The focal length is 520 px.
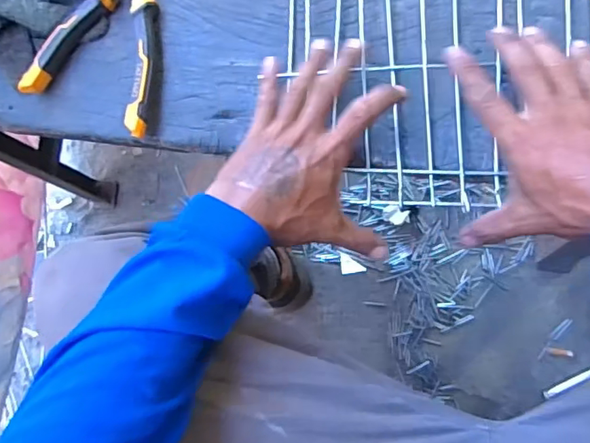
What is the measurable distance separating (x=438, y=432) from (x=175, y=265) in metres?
0.23

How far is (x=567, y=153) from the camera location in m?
0.33

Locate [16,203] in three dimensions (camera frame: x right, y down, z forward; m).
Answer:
(-0.439, -0.028, 0.835)

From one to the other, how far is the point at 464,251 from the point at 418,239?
0.07 meters

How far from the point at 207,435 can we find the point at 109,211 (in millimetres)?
657

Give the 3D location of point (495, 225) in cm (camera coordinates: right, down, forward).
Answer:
(14.9, 0.3, 38.7)

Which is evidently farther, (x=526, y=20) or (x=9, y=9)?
(x=9, y=9)

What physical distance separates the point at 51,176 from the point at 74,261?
1.522 feet

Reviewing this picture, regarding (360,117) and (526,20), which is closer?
(360,117)

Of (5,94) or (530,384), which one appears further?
(530,384)

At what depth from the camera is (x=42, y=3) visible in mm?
497

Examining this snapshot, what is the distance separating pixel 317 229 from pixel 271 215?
0.145 feet

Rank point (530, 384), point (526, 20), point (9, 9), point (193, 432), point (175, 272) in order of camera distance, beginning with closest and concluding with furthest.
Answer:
1. point (175, 272)
2. point (193, 432)
3. point (526, 20)
4. point (9, 9)
5. point (530, 384)

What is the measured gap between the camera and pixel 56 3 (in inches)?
19.75

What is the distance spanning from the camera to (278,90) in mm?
420

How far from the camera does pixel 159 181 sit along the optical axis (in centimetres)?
92.3

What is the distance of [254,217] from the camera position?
0.36 meters

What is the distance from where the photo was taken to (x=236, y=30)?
1.572ft

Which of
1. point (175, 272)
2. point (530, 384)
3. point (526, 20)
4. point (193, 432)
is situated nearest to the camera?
point (175, 272)

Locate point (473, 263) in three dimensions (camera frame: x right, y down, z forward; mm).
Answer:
(276, 65, 804)

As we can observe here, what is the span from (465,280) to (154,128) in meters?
0.53

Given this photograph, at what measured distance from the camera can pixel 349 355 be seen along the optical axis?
83.3 cm

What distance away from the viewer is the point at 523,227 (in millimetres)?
369
